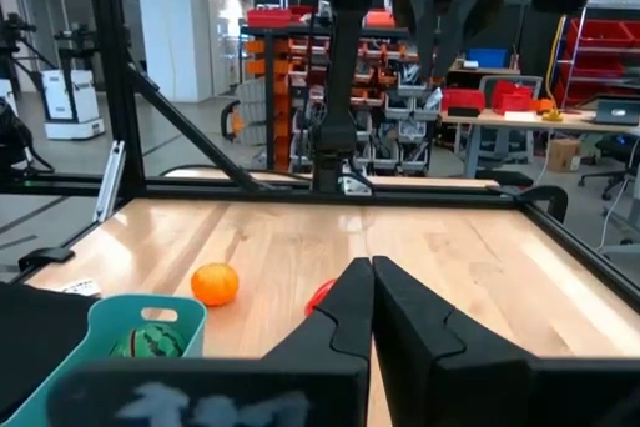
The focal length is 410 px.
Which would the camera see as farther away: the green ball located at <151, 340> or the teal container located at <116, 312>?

teal container

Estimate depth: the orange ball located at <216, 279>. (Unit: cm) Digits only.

44.3

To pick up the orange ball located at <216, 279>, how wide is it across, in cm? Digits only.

5.0

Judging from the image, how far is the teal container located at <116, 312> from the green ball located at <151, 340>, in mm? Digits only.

73

